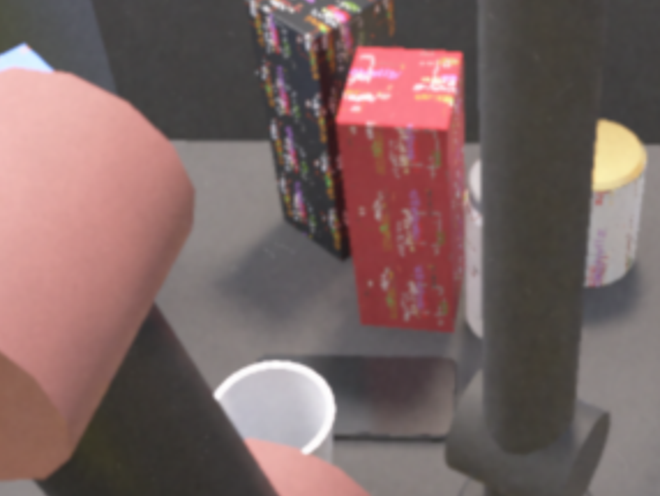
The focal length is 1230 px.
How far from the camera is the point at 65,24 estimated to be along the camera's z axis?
2381 mm

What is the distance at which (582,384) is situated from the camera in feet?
2.85

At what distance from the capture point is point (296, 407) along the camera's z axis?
0.80m

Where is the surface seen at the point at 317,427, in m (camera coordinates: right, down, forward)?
(-0.008, 0.116, 0.798)

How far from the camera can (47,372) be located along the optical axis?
395 mm

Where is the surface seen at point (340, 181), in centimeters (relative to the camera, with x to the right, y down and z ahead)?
(0.8, -4.9, 91.2)

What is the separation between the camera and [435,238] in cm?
84.0

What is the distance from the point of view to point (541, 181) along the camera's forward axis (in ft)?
1.71

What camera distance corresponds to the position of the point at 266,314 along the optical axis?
0.94m

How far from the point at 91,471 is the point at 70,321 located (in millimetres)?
86

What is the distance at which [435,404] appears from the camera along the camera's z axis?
2.815ft

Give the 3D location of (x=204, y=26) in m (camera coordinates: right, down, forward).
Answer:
(-0.139, -0.246, 1.374)

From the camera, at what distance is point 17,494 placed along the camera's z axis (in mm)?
852
